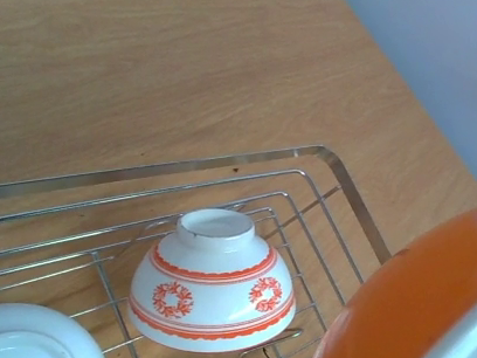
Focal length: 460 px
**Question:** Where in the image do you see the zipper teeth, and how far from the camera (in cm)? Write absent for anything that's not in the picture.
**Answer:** absent

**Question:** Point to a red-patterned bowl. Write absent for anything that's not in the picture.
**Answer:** x=211, y=289

